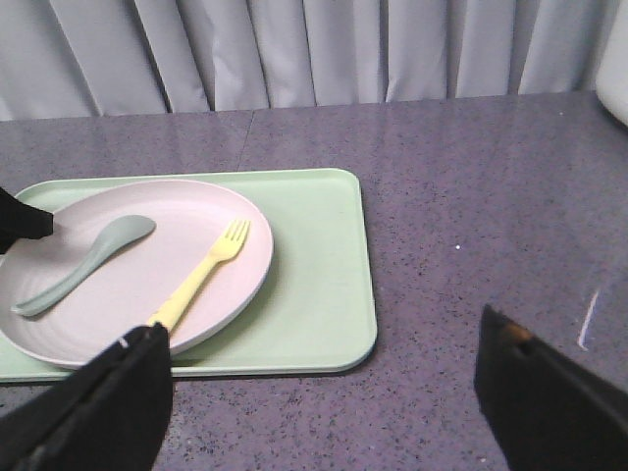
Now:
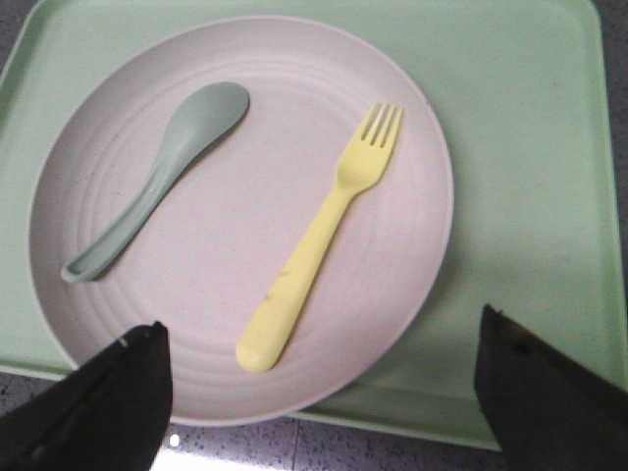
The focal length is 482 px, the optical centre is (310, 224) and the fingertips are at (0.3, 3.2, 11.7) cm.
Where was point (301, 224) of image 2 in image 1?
[183, 279]
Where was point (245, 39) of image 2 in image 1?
[155, 193]
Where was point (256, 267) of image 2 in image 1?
[150, 302]
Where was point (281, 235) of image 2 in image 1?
[169, 286]
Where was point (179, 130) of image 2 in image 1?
[106, 237]
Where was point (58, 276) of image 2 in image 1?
[8, 310]
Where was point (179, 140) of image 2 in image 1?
[105, 241]
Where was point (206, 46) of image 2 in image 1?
[129, 197]
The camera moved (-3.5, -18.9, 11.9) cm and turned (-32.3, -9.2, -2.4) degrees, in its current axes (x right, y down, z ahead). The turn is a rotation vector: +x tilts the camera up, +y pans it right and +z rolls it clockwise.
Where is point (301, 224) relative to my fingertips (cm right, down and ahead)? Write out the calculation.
Same point in image 1: (183, 279)
Lens distortion: small
Without the rotation = (183, 279) rotated by (32.3, 9.2, 2.4) degrees = (260, -11)
Shift in y = -11 - 224 = -235 px
Pixels from centre = -11 - 224 = -235 px
Depth = (focal length * move down - pixels from centre * move ahead) / shift = (482 * (-18.9) - (-235) * 11.9) / (-235) = (-9109.8 - (-2796.5)) / (-235) = -6313.3 / (-235) = 26.9 cm
Right of the camera = (x - centre x) * depth / focal length = (301 - 310) * 26.9 / 482 = -0.5 cm
Down from the camera = (y - centre y) * depth / focal length = (224 - 224) * 26.9 / 482 = 0.0 cm
Offset = (right, down, depth) - fingertips = (-0.5, 0.0, 26.9) - (0.3, 3.2, 11.7) = (-0.8, -3.2, 15.2) cm
Between the fingers? no
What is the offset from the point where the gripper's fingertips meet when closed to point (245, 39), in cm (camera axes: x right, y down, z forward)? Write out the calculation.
Same point in image 1: (155, 193)
Lens distortion: small
Without the rotation = (155, 193) rotated by (32.3, 9.2, 2.4) degrees = (222, -124)
Shift in y = -124 - 39 = -163 px
Pixels from centre = -124 - 224 = -348 px
Depth = (focal length * move down - pixels from centre * move ahead) / shift = (482 * (-18.9) - (-348) * 11.9) / (-163) = (-9109.8 - (-4141.2)) / (-163) = -4968.6 / (-163) = 30.5 cm
Right of the camera = (x - centre x) * depth / focal length = (245 - 310) * 30.5 / 482 = -4.1 cm
Down from the camera = (y - centre y) * depth / focal length = (39 - 224) * 30.5 / 482 = -11.7 cm
Offset = (right, down, depth) - fingertips = (-4.1, -11.7, 30.5) - (0.3, 3.2, 11.7) = (-4.4, -14.9, 18.8) cm
Between the fingers? no
